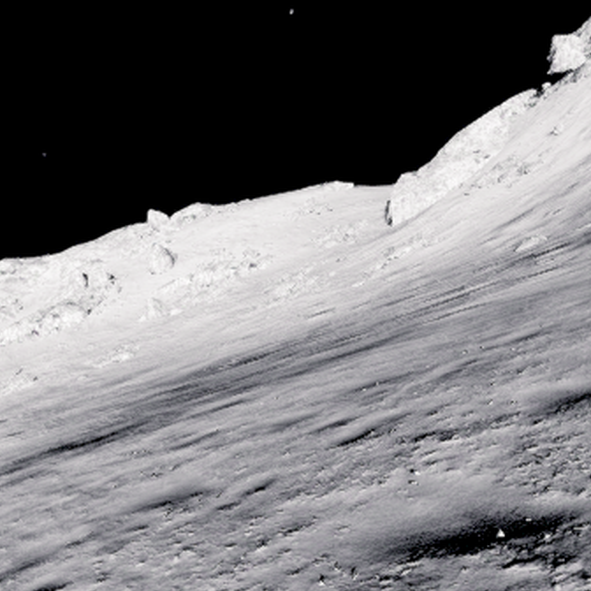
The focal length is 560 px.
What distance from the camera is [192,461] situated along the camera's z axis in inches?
317

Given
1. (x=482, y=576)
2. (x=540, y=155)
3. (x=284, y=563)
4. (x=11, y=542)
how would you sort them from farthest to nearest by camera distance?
(x=540, y=155) > (x=11, y=542) > (x=284, y=563) > (x=482, y=576)

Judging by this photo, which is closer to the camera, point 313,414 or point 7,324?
point 313,414

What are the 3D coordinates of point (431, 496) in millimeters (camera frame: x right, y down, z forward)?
(984, 1495, 4088)

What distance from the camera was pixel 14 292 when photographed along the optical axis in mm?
61369

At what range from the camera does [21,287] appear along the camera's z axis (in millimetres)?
62489

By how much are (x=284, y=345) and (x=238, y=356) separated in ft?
9.61

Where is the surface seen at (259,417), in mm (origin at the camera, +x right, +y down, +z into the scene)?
(-663, 2188, 9682)

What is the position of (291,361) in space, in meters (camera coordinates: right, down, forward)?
(-0.21, 2.20, 17.90)

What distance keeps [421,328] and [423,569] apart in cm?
1282

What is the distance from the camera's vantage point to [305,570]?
350 cm

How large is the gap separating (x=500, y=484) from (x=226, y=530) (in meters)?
2.27

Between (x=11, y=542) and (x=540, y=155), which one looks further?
(x=540, y=155)

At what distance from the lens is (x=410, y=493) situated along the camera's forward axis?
4265 mm

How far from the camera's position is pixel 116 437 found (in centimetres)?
1361

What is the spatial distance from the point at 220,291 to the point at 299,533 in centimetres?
4388

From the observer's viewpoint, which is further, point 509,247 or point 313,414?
point 509,247

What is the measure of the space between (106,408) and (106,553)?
18339 millimetres

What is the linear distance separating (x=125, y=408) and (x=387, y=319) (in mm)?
10380

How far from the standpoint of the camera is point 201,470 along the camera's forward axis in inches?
289

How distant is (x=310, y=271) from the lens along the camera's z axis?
44.2m

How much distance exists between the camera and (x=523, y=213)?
1324 inches

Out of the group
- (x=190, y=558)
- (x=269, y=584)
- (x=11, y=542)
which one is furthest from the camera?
(x=11, y=542)
